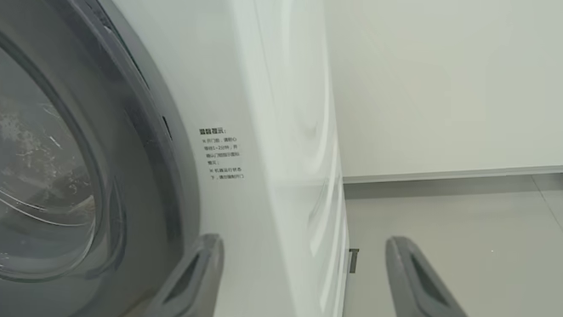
i need the depth for point 23,20
Measure in mm. Roughly is fine.
Answer:
265 millimeters
Determine the distance from point 67,314 to point 422,16. Measure in mm. Roughly is fine.
Answer:
752 millimeters
Check the photo: how much farther is point 426,104 than point 185,36, in mm? Roughly is fine.
Answer:
590 millimeters
Straight-line distance, point 426,104 to point 448,136, in mm? Roughly is fine.
Answer:
89 millimeters
